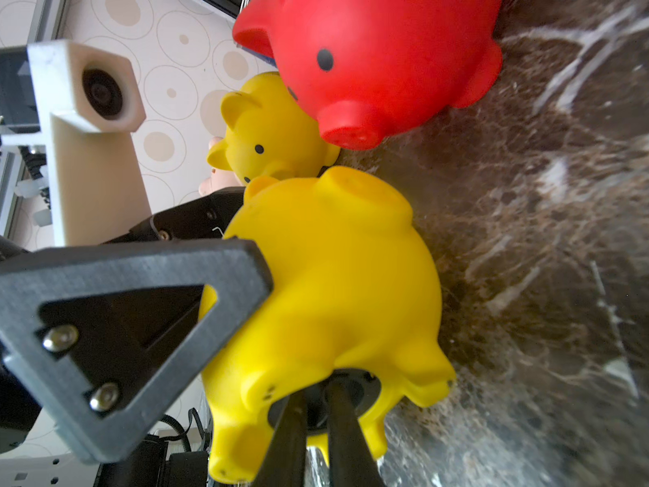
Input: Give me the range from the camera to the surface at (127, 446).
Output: about 0.08m
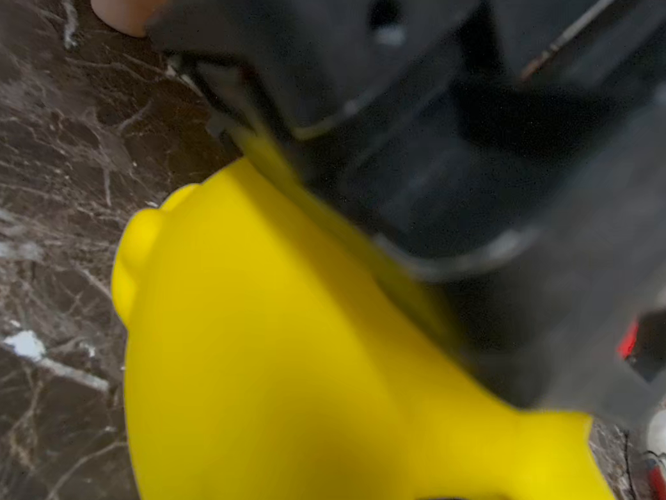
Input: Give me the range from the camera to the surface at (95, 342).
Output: about 0.14m
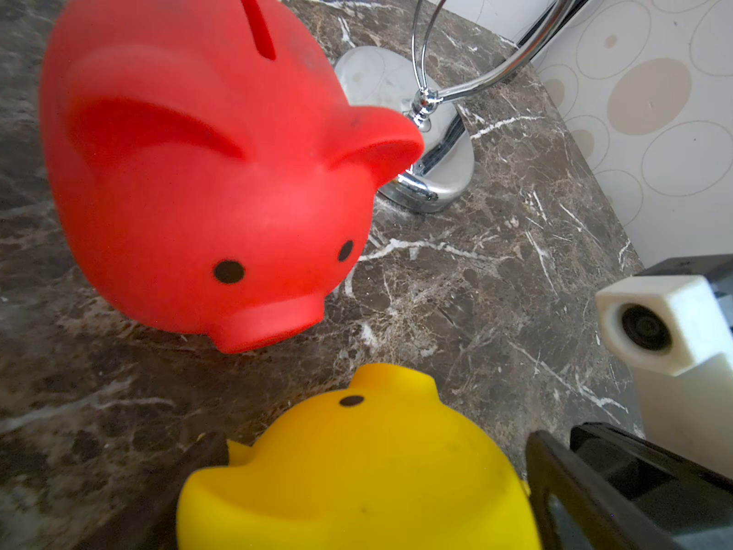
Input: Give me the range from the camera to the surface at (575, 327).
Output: about 0.31m
